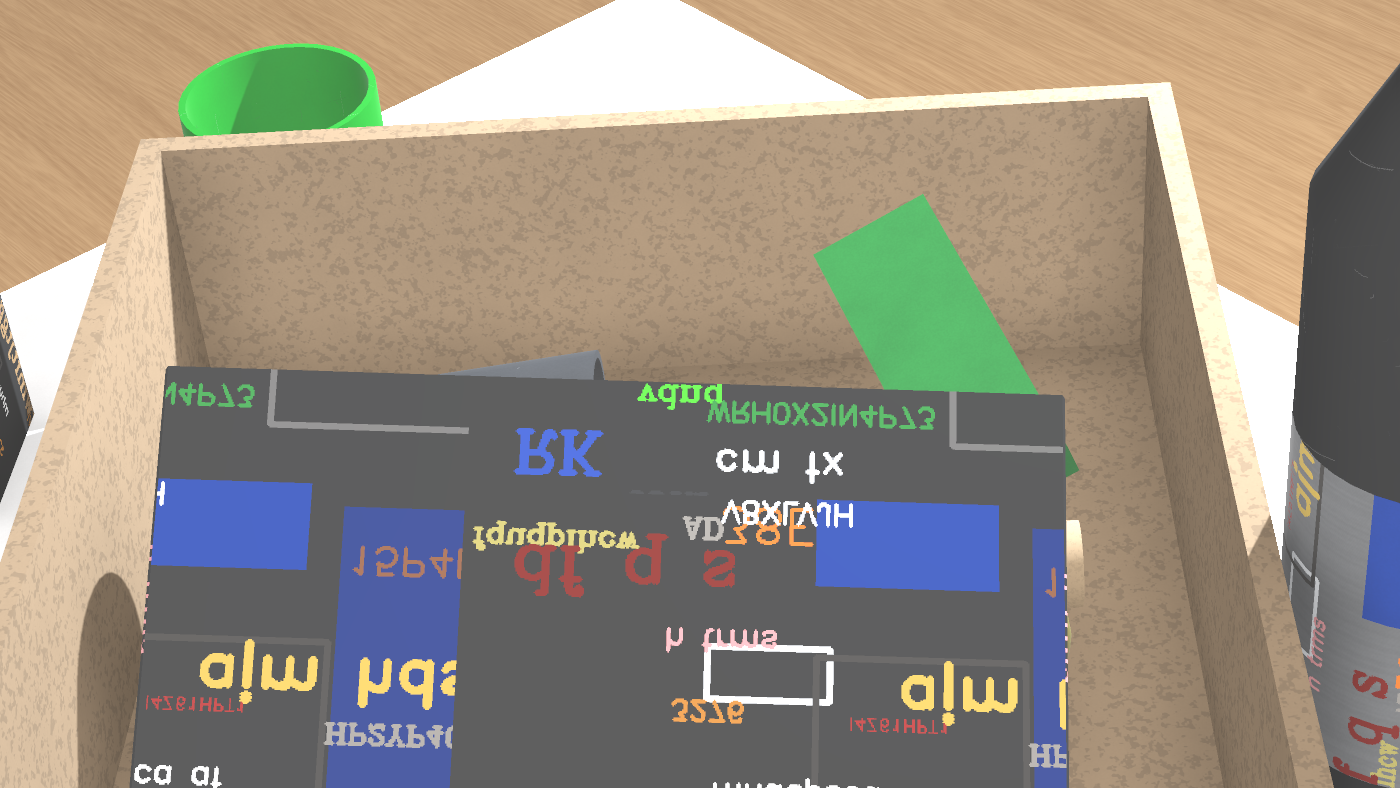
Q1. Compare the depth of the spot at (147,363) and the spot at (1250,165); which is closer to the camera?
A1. the spot at (147,363)

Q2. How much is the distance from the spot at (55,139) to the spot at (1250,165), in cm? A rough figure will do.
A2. 122 centimetres

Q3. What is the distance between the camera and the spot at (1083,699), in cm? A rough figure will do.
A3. 95 centimetres

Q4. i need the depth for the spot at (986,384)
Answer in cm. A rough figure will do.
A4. 96 centimetres

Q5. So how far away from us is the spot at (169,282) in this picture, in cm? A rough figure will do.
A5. 106 centimetres

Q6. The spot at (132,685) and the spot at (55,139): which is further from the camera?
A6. the spot at (55,139)

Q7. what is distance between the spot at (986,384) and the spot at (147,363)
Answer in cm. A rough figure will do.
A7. 32 centimetres

